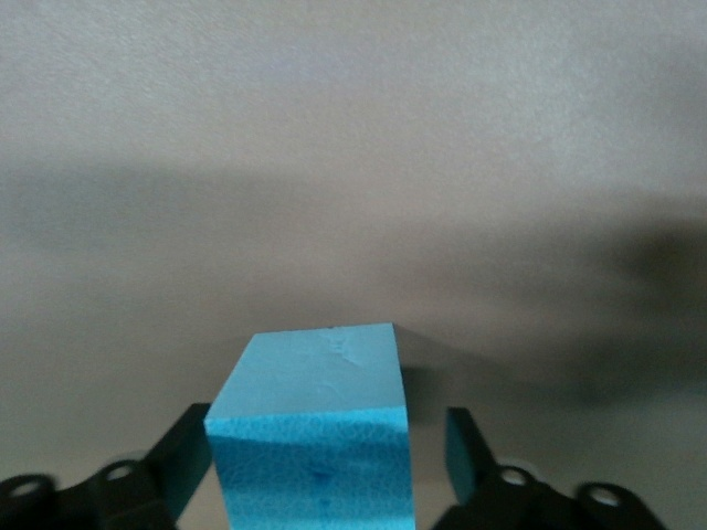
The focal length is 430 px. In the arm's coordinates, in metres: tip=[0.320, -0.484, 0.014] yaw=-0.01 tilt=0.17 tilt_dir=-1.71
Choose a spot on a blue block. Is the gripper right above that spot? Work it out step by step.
Blue block: at (315, 443)
Going straight down, the gripper lands at: (330, 431)
Error right in the picture ≈ 0.001 m
Error up in the picture ≈ 0.027 m, after correcting for the viewing angle (in raw pixels, the point is below the landing spot)
Picture right, in the arm's axes = (cos(yaw), sin(yaw)) = (cos(-0.01), sin(-0.01)) = (1.000, -0.010)
Picture up, in the arm's axes = (-sin(yaw), cos(yaw)) = (0.010, 1.000)
Move = error right · picture right + error up · picture up = 0.001 · (1.000, -0.010) + 0.027 · (0.010, 1.000) = (0.001, 0.027) m
Target = tip + move = (0.320, -0.484) + (0.001, 0.027) = (0.321, -0.457) m
Distance to move = √(0.001² + 0.027²) = 0.027 m
Lined up (within 0.02 m)? 0.027 ≥ 0.02, so no
